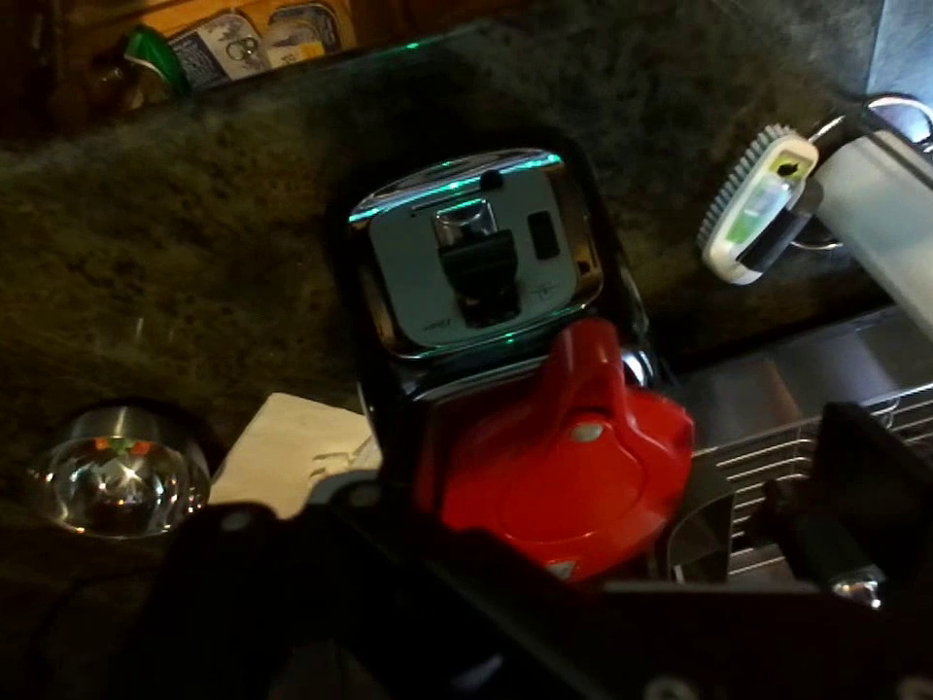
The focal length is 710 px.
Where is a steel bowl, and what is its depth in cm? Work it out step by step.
Pixel: (120, 424)
Edges: (35, 489), (205, 455)
Size in the image = sqrt((205 - 35)^2 + (489 - 455)^2) = 173 px
Physical size ≈ 12.0 cm
Depth = focal length * physical size / size in the image = 710 * 12.0 / 173 = 49.2 cm
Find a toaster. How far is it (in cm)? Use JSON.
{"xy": [470, 262], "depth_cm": 33.6}
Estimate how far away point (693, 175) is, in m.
0.495
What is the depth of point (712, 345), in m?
0.624
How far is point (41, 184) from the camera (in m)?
0.407
